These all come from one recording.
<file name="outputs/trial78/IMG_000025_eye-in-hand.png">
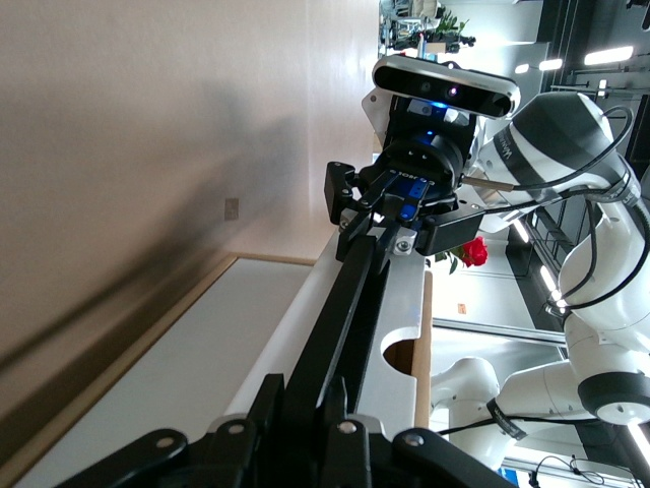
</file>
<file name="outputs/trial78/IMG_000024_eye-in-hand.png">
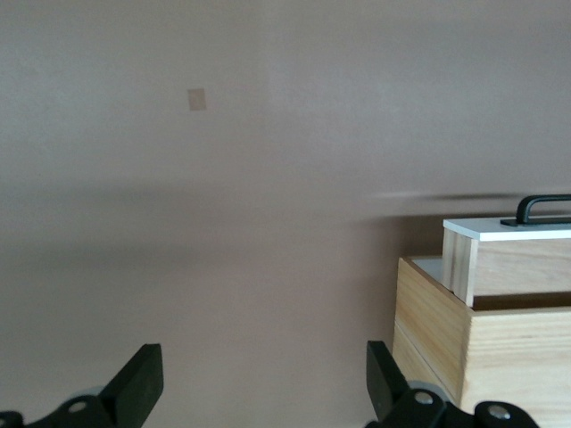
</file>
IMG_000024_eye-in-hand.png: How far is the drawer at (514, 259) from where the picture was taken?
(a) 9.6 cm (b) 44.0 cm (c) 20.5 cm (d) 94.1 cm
(b) 44.0 cm
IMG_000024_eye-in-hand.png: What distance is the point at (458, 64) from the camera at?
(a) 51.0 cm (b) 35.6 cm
(a) 51.0 cm
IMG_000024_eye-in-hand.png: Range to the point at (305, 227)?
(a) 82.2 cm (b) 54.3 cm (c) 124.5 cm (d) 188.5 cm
(b) 54.3 cm
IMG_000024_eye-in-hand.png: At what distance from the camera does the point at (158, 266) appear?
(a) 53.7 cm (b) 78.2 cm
(a) 53.7 cm
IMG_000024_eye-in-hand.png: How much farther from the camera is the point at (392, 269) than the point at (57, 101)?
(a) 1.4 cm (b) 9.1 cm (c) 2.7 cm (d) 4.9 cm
(b) 9.1 cm
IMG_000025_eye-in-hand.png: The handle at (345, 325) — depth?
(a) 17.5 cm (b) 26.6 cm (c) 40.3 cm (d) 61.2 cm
(a) 17.5 cm
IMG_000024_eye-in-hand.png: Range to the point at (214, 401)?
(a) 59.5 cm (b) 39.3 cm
(a) 59.5 cm
